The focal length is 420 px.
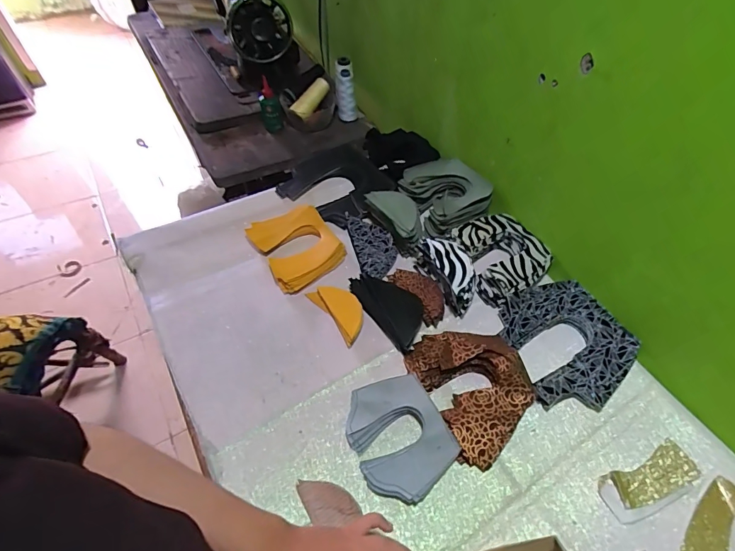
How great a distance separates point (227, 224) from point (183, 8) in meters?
1.148

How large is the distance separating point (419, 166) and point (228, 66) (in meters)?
0.654

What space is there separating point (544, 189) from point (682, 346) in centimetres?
32.1

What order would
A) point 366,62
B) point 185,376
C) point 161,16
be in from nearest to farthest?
point 185,376
point 366,62
point 161,16

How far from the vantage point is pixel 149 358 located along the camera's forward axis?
1.530m

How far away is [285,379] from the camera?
61.8cm

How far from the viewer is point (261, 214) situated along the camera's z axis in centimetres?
81.5

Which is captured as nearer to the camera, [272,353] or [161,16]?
[272,353]

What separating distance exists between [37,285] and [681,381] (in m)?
2.091

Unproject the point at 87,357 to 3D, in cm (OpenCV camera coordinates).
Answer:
(-85.0, 25.2, 139.4)

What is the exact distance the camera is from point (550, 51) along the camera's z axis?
54.5cm

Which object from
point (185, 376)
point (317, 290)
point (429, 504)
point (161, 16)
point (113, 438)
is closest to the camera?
point (113, 438)

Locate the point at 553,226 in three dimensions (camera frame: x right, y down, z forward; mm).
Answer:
(315, -82, 667)

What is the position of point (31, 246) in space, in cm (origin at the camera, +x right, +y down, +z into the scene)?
(-136.0, -12.0, 188.3)

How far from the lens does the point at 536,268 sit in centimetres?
66.8

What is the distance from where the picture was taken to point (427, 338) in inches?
24.53

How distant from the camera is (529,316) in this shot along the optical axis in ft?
2.071

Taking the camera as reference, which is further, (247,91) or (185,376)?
(247,91)

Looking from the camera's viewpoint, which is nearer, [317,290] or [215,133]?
[317,290]

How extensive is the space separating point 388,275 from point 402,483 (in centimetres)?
33.0

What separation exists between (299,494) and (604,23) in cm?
67.4

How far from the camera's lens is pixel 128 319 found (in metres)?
1.706

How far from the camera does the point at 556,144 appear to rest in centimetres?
60.1
